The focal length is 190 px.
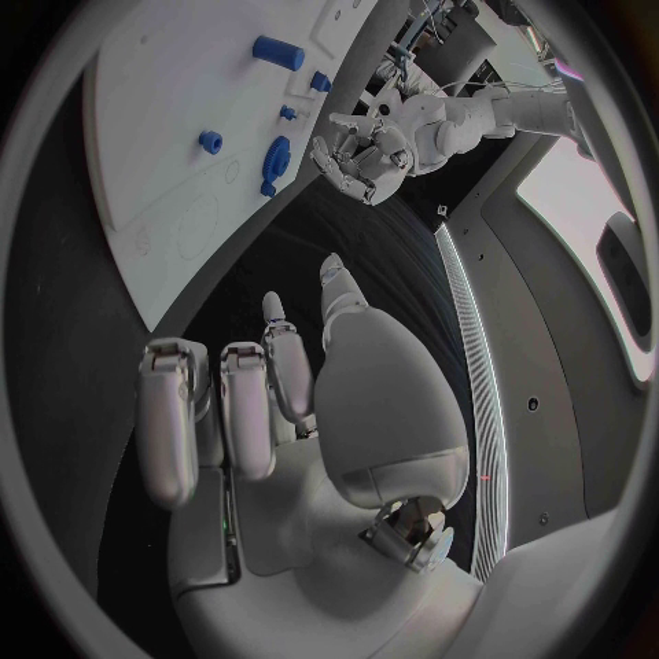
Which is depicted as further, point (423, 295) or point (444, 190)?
point (444, 190)

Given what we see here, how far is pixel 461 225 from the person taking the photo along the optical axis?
218.6cm

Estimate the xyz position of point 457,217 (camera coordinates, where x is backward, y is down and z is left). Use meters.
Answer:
(-2.372, -1.495, -2.206)

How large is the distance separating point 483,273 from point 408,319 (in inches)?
53.72

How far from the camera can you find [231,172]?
160 mm

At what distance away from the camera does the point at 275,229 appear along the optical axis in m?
0.748

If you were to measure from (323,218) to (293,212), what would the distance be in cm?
19.6

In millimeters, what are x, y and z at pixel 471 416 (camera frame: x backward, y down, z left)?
(-1030, 501, -1066)

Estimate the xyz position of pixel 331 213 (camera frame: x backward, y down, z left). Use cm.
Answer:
(-106.8, -58.6, -4.5)

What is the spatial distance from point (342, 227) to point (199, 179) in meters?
1.049

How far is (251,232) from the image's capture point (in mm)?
330

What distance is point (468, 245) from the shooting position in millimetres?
1897

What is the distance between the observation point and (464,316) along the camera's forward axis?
156.1 centimetres

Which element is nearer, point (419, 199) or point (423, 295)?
point (423, 295)

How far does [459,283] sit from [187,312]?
245.3 cm

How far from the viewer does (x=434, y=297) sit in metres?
1.440

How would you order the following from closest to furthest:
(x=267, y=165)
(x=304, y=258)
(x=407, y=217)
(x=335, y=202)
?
1. (x=267, y=165)
2. (x=304, y=258)
3. (x=335, y=202)
4. (x=407, y=217)

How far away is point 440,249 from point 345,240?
241.8 cm

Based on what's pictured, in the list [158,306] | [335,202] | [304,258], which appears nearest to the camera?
[158,306]

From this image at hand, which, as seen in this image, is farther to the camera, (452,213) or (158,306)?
(452,213)

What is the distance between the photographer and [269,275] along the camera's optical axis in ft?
2.104

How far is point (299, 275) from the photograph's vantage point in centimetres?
71.9

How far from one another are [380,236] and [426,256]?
35.17 inches
